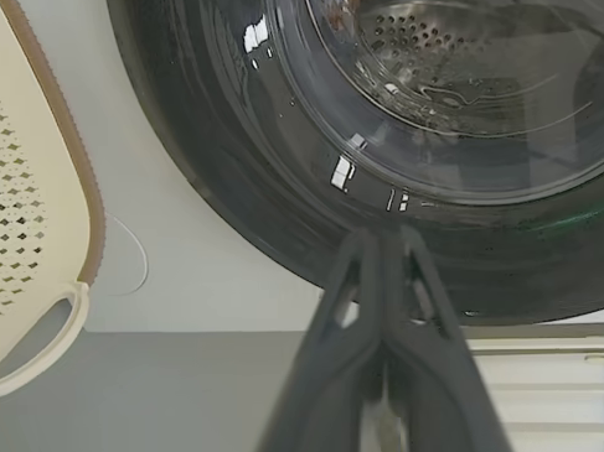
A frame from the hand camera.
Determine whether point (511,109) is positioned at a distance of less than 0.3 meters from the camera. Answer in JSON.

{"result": false}

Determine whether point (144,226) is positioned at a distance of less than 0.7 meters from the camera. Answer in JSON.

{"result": true}

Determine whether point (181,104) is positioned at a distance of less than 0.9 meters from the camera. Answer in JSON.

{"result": true}

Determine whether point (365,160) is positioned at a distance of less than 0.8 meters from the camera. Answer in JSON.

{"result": true}

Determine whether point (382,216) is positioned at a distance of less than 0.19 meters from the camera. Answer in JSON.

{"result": false}

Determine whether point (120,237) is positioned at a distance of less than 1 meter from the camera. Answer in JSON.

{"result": true}

